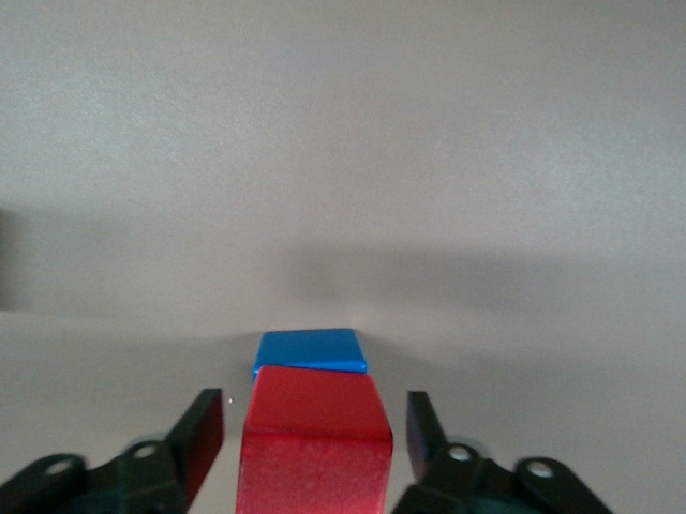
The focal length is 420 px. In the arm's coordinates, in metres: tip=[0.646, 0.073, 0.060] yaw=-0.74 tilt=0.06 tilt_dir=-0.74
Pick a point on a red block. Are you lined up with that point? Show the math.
Red block: at (317, 438)
Going straight down, the gripper lands at: (318, 409)
Offset right in the image: about 0.000 m
Offset up in the image: about 0.006 m (measured parallel to the ground, though from here the point appears below the landing spot)
Image right, in the arm's axes = (cos(yaw), sin(yaw)) = (cos(-0.74), sin(-0.74)) = (0.738, -0.674)
Image up, in the arm's axes = (-sin(yaw), cos(yaw)) = (0.674, 0.738)
Move = offset right * image right + offset up * image up = 0.000 * (0.738, -0.674) + 0.006 * (0.674, 0.738) = (0.004, 0.004) m
Target = tip + move = (0.646, 0.073) + (0.004, 0.004) = (0.650, 0.077) m
Length of the move = sqrt(0.004^2 + 0.004^2) = 0.006 m
Lined up (within 0.02 m)? 0.006 < 0.02, so yes
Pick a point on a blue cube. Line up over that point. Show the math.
Blue cube: at (332, 348)
Going straight down, the gripper lands at: (318, 409)
Offset right in the image: about 0.008 m
Offset up in the image: about 0.012 m
Image right, in the arm's axes = (cos(yaw), sin(yaw)) = (cos(-0.74), sin(-0.74)) = (0.738, -0.674)
Image up, in the arm's axes = (-sin(yaw), cos(yaw)) = (0.674, 0.738)
Move = offset right * image right + offset up * image up = 0.008 * (0.738, -0.674) + 0.012 * (0.674, 0.738) = (0.014, 0.003) m
Target = tip + move = (0.646, 0.073) + (0.014, 0.003) = (0.660, 0.076) m
Length of the move = sqrt(0.014^2 + 0.003^2) = 0.014 m
Lined up before the move (within 0.02 m)? 0.014 < 0.02, so yes
